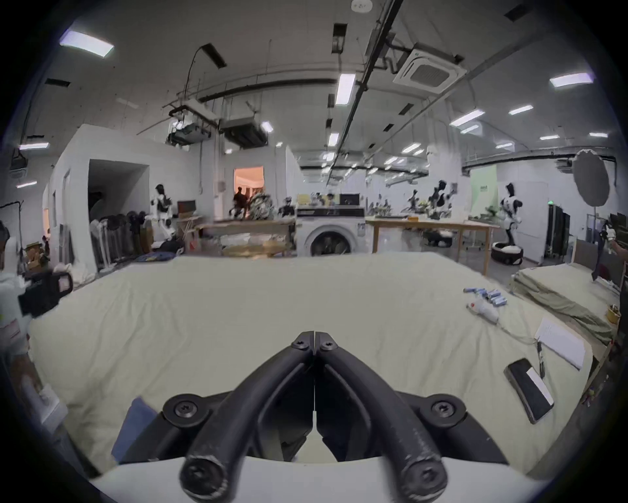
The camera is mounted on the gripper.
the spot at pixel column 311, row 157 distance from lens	26.8 feet
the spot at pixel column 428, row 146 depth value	17.8 feet
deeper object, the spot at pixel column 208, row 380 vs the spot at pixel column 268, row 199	the spot at pixel column 268, row 199
